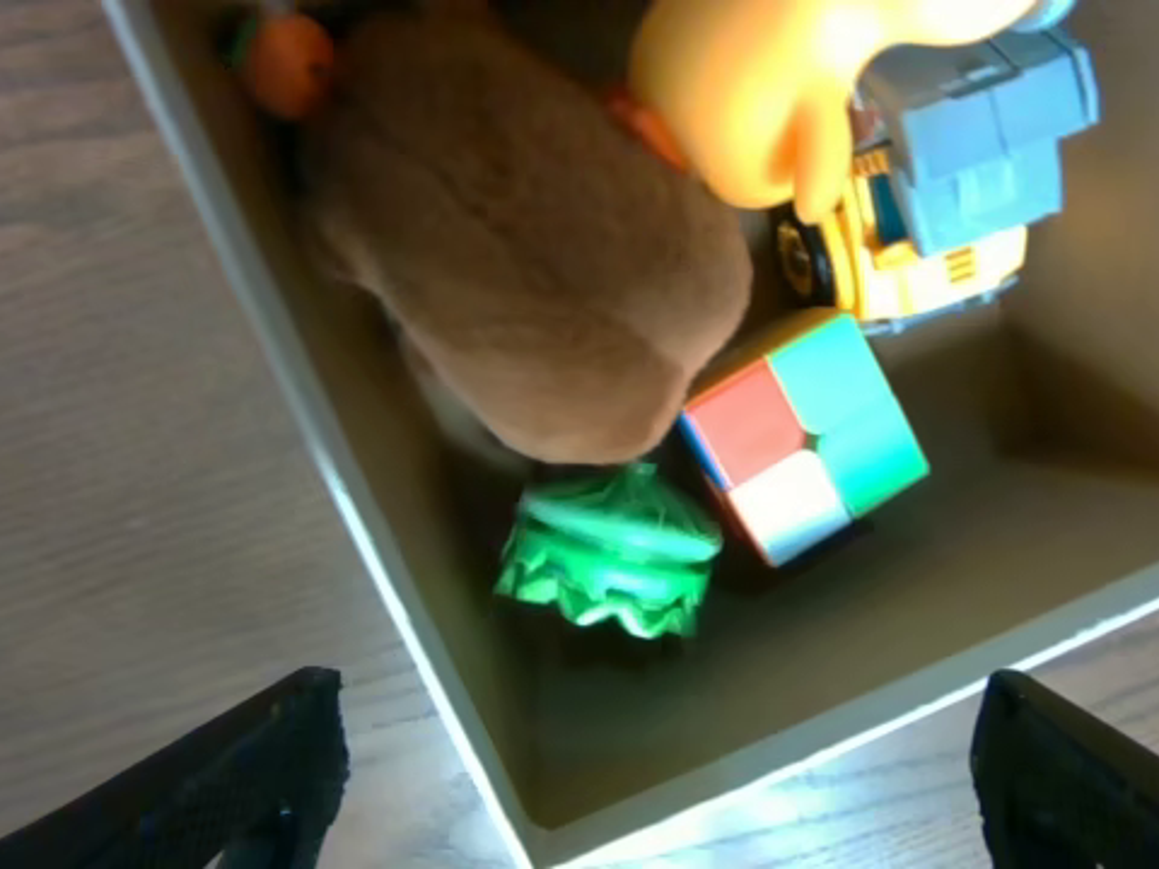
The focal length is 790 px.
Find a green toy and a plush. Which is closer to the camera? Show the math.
Green toy: at (602, 556), depth ~ 19.4 cm
Plush: at (534, 266), depth ~ 15.3 cm
Comparison: 15.3 < 19.4
Answer: plush
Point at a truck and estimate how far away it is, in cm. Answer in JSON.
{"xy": [947, 179], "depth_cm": 17.0}
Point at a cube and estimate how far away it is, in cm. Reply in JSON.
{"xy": [802, 435], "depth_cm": 19.4}
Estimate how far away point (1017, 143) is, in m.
0.166
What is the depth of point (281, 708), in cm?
8.2
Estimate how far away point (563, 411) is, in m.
0.168
